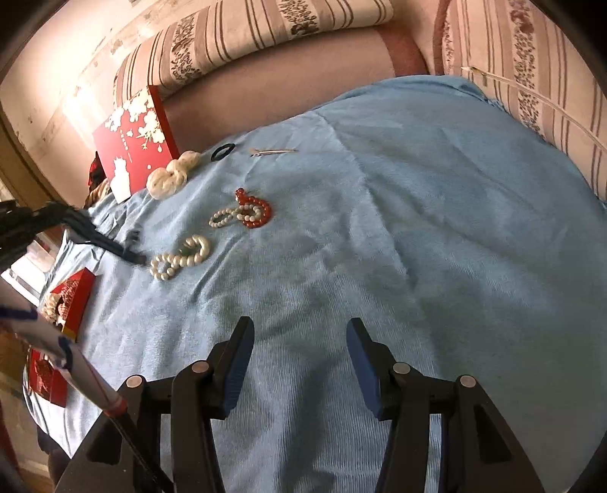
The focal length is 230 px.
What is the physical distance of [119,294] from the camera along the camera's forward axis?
0.834 feet

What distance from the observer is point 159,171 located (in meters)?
0.36

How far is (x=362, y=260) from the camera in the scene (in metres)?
0.17

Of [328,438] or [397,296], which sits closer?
[328,438]

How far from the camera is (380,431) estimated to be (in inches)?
3.86

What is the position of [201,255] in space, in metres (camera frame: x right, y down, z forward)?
(-0.107, -0.006, 0.236)

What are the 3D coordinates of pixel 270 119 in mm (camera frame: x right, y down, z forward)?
(-68, -327, 463)

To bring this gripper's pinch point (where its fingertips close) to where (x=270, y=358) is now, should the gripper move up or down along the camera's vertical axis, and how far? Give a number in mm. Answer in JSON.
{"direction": "down", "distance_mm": 30}

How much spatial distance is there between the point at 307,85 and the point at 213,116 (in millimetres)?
231

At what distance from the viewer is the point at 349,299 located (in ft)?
0.52

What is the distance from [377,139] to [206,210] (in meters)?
0.23

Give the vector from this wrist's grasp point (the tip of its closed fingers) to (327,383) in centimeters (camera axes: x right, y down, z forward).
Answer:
(1.5, 3.8, -0.2)

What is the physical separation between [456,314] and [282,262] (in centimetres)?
14.2

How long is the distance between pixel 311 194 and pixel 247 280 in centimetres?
11.2

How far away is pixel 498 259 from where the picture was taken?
125 millimetres

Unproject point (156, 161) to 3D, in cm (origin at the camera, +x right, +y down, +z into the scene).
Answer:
(-32.5, -22.8, 42.2)

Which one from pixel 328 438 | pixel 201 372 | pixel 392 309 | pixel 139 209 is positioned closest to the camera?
pixel 201 372

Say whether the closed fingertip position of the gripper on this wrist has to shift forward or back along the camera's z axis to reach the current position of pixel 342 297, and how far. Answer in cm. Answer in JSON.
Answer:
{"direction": "forward", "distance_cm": 3.0}

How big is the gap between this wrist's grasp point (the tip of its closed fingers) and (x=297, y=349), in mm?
29

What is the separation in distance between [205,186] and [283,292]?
0.747 feet

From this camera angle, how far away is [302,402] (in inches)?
4.84

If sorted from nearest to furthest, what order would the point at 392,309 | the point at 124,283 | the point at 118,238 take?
the point at 392,309 < the point at 124,283 < the point at 118,238

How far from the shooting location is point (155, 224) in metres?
0.31

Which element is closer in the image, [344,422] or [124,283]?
[344,422]

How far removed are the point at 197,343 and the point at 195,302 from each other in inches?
1.71

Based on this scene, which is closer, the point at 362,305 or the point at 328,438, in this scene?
the point at 328,438

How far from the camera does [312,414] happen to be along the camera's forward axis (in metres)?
0.12
